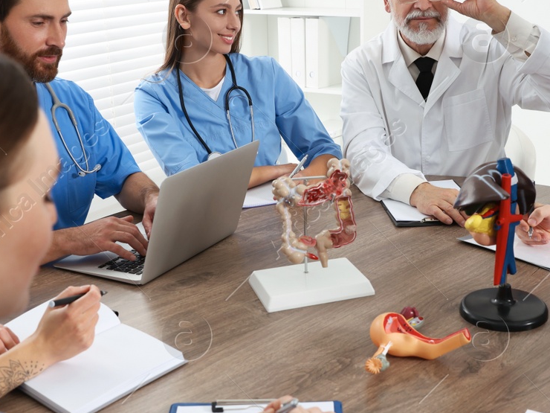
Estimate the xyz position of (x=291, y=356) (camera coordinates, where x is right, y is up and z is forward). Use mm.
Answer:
(33, -279, 1407)

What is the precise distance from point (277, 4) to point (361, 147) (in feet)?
7.25

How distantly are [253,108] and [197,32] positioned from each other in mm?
354

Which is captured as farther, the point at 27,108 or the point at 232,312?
the point at 232,312

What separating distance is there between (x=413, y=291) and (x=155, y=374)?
0.60 meters

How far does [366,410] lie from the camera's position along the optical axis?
1.23m

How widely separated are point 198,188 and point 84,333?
472mm

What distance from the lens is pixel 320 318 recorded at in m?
1.55

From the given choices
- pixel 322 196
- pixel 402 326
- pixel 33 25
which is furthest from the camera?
pixel 33 25

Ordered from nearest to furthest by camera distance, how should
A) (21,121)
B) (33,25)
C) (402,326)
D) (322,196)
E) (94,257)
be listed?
(21,121), (402,326), (322,196), (94,257), (33,25)

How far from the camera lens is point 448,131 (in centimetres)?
291

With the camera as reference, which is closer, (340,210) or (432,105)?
(340,210)

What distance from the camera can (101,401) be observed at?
1.28 metres

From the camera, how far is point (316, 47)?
4254mm

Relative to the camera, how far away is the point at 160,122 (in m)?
2.75

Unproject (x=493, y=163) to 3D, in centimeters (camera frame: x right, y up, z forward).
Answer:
(43, 8, 144)

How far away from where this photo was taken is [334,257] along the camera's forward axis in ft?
5.97

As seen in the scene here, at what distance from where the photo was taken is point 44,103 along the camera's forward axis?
2.47 m

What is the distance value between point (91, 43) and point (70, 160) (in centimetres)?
176

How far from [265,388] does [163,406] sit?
0.57 ft

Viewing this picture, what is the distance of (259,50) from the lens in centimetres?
468

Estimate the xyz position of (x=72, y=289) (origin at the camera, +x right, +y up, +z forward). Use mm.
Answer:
(-393, -162, 1512)

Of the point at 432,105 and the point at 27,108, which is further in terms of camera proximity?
the point at 432,105
